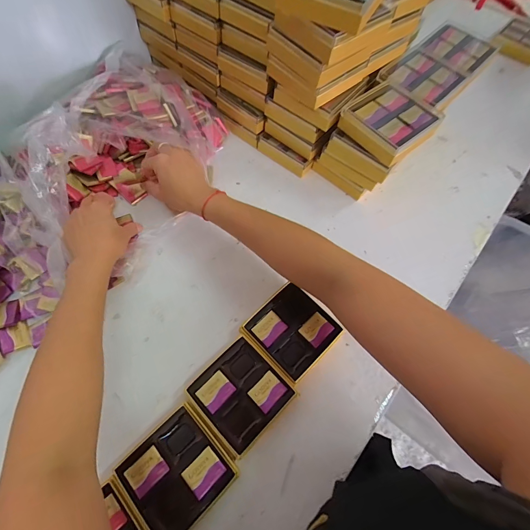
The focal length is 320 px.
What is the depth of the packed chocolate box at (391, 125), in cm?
44.3
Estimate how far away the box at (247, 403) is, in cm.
38.2
